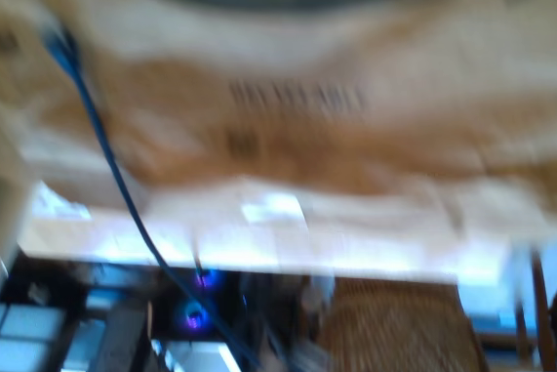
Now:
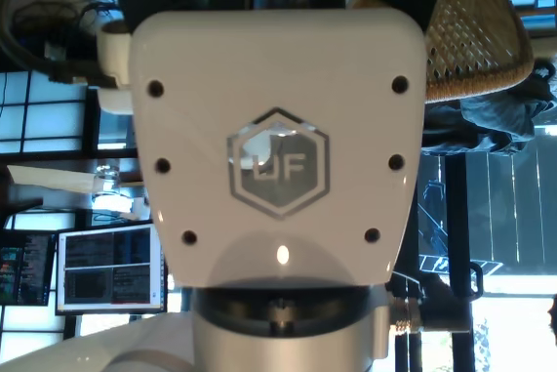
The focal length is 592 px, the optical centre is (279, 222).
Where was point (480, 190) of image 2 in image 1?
out of view
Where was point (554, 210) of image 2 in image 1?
out of view
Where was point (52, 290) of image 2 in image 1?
out of view
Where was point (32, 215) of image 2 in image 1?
out of view
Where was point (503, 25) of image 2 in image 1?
[466, 355]
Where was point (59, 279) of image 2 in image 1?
out of view
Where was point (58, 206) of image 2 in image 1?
out of view
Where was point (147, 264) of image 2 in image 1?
out of view
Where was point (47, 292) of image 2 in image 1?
out of view
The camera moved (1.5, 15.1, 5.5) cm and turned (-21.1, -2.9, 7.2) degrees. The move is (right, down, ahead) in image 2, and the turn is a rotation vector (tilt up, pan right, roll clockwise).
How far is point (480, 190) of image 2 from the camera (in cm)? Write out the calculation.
Match in image 1: out of view, so can't triangulate
Depth by eye ~ 261.5 cm
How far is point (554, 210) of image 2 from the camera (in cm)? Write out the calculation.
Match in image 1: out of view, so can't triangulate
Depth by eye ~ 252.0 cm
